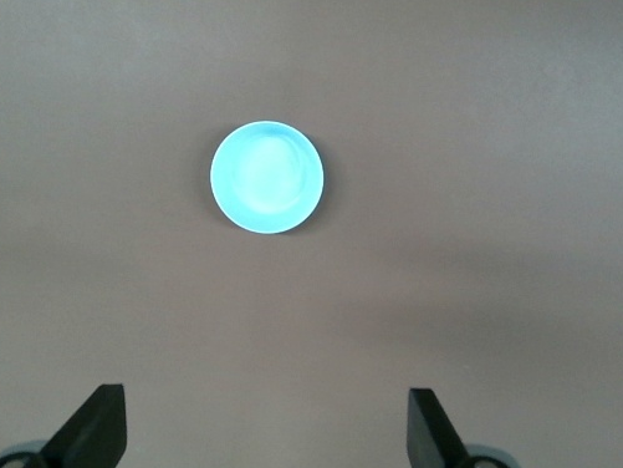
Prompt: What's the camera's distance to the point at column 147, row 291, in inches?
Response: 22.9 in.

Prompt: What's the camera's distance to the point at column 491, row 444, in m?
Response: Its depth is about 0.631 m.

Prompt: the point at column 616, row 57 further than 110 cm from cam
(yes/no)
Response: No.

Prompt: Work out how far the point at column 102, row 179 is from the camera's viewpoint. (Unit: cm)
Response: Depth: 55.0 cm.

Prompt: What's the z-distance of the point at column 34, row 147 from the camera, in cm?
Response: It's 54.0 cm away.

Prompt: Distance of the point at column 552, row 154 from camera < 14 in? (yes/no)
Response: No.

